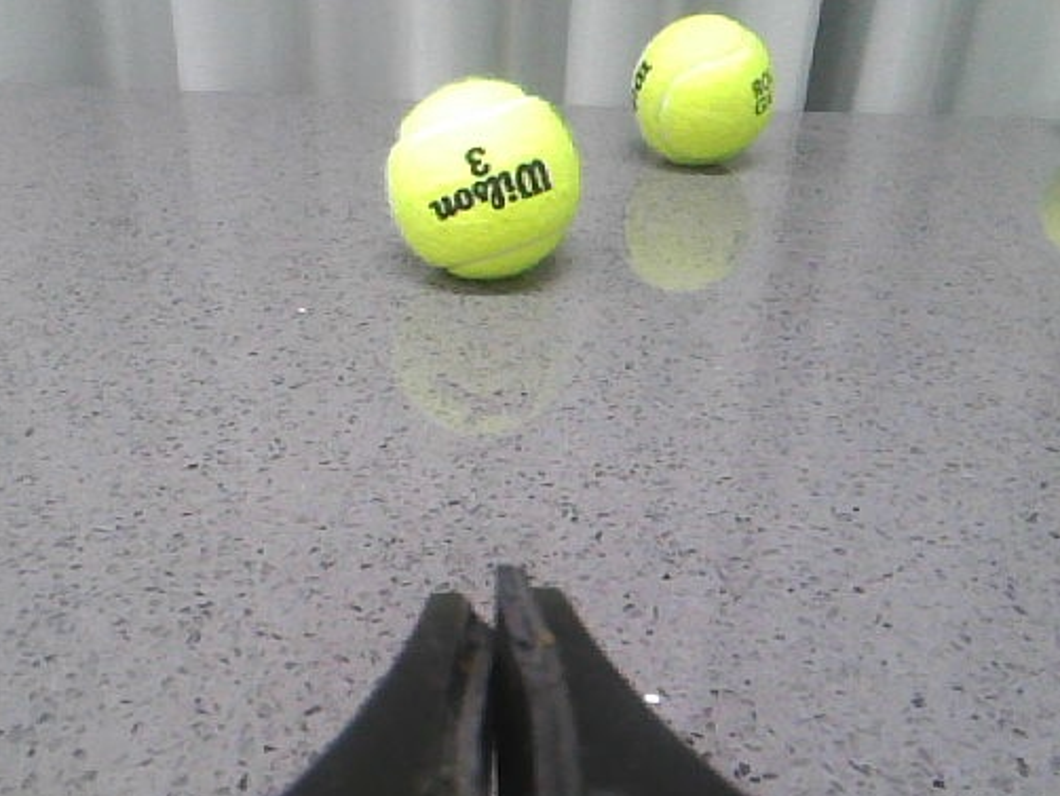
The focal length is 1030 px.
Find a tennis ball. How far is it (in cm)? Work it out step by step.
Position in the image: (482, 176)
Opposite edges: (445, 268), (523, 90)
Span in the image = √((523 - 445)² + (268 - 90)²) = 194 px
True span ≈ 6.6 cm
Distance from the camera = focal length · true span / span in the image = 1030 · 6.6 / 194 = 35.0 cm
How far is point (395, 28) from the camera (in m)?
0.62
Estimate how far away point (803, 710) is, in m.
0.19
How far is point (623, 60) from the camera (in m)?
0.62
